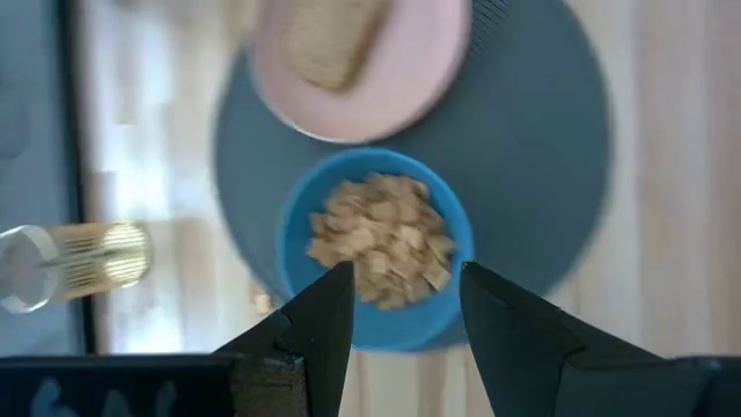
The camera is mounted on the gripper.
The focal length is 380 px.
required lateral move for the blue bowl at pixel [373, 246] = left
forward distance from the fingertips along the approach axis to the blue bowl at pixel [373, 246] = 18.4 centimetres
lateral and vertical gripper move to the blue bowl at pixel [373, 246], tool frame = left 1.1 centimetres, down 7.6 centimetres
